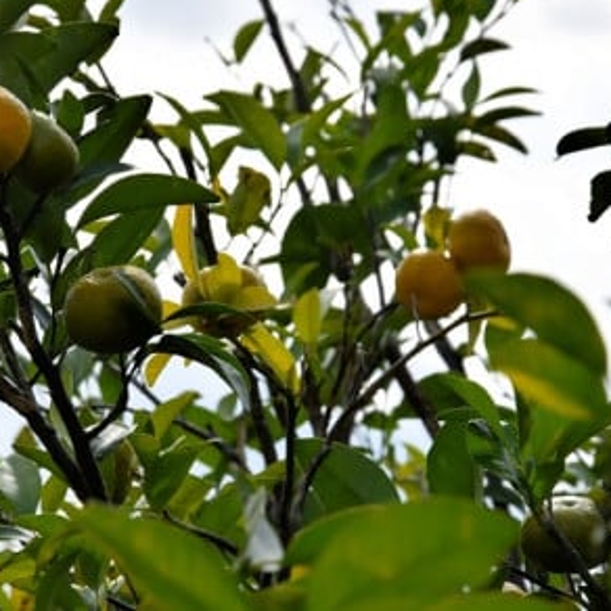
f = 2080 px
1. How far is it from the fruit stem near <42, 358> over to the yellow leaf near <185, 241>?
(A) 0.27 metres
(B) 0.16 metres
(B)
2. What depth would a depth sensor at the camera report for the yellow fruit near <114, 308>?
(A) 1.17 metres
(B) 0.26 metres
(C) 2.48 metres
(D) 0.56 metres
(A)
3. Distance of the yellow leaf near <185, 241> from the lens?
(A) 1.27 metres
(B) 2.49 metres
(A)
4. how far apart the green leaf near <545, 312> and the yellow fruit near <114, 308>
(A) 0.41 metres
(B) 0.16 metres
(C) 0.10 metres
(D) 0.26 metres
(A)
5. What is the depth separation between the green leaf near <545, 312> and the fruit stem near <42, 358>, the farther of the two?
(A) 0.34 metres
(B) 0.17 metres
(A)
